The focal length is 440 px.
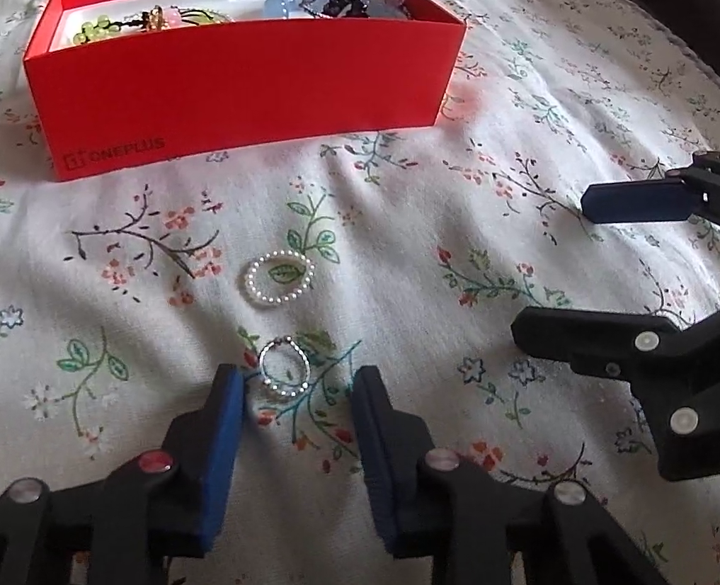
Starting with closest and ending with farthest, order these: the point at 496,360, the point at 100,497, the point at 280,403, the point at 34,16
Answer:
the point at 100,497 → the point at 280,403 → the point at 496,360 → the point at 34,16

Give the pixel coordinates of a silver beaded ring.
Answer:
(284, 368)

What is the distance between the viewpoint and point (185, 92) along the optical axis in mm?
137

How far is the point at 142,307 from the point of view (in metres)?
0.119

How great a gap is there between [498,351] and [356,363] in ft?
0.161

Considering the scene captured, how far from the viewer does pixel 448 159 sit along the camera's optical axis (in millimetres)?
184

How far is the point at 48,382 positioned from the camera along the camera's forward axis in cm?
9.9

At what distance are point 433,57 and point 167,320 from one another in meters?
0.154

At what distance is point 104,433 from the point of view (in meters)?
0.097

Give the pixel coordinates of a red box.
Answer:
(242,86)

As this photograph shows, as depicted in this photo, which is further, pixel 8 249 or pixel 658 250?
pixel 658 250

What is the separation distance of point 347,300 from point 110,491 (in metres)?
0.092

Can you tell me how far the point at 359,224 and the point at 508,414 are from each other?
0.274 ft

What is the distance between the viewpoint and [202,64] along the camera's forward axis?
0.131 meters

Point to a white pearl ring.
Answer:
[279,280]

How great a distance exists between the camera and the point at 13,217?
0.121m

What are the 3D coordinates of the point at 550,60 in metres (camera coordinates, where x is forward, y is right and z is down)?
(0.298, 0.164, -0.185)

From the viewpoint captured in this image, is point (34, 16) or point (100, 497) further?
point (34, 16)

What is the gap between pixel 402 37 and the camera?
156 millimetres

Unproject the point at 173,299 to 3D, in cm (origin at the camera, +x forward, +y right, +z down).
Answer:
(12.2, -5.6, 0.3)
